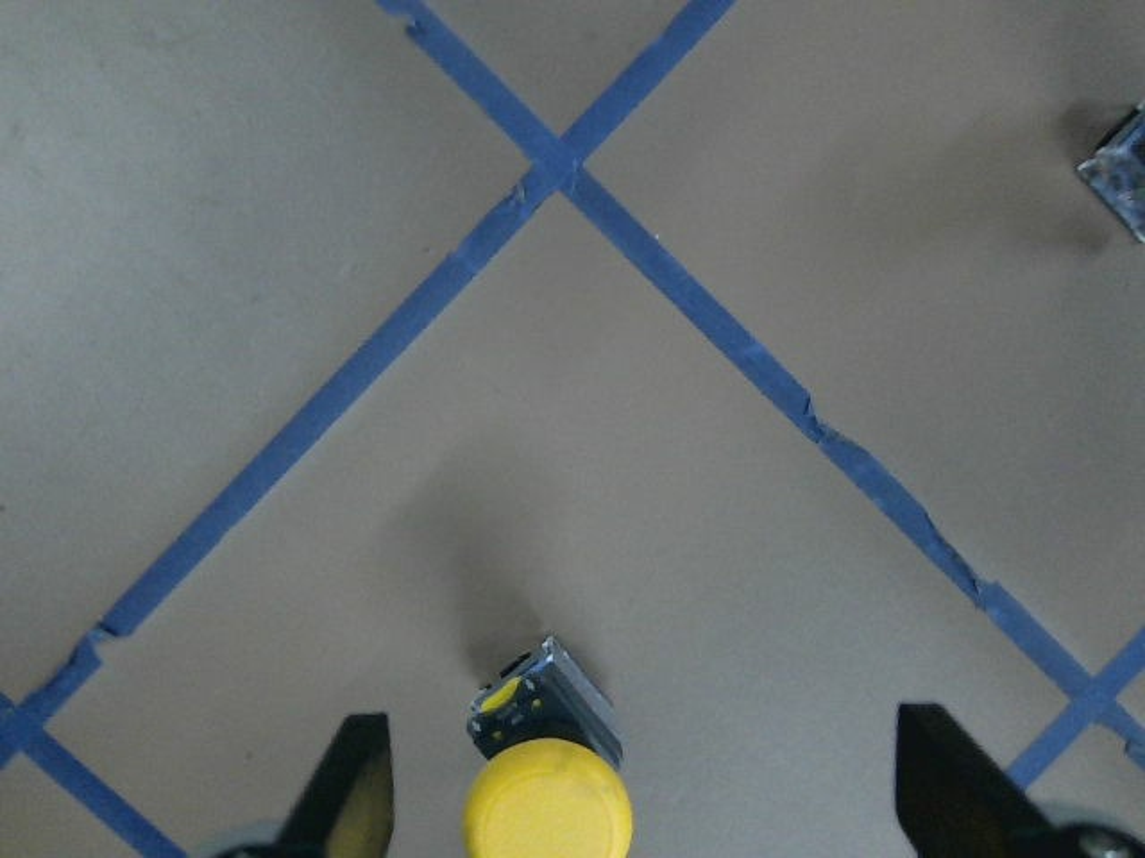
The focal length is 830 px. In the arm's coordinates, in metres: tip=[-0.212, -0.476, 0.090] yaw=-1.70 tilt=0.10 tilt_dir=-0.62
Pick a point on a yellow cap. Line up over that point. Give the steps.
Yellow cap: pixel (546, 799)
Going straight down, the gripper lands at: (601, 611)
Error right in the picture ≈ -0.018 m
Error up in the picture ≈ -0.024 m
Picture right, in the arm's axes = (cos(yaw), sin(yaw)) = (cos(-1.70), sin(-1.70)) = (-0.129, -0.992)
Picture up, in the arm's axes = (-sin(yaw), cos(yaw)) = (0.992, -0.129)
Move = error right × picture right + error up × picture up = -0.018 × (-0.129, -0.992) + (-0.024) × (0.992, -0.129) = (-0.021, 0.021) m
New position = tip + move = (-0.212, -0.476) + (-0.021, 0.021) = (-0.233, -0.455) m
Distance to move = √((-0.021)² + 0.021²) = 0.030 m
Already lined up (within 0.02 m)? 0.030 ≥ 0.02, so no
